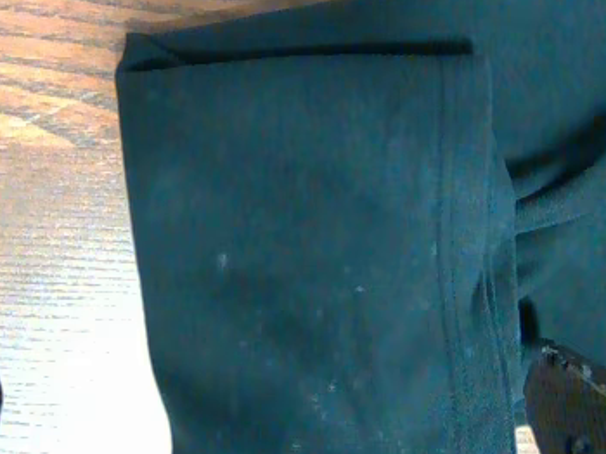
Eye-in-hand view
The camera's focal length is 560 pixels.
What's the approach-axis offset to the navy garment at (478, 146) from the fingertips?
approximately 15.3 centimeters
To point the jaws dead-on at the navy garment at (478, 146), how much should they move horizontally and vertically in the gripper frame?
9.2 centimeters to the right; 2.2 centimeters down
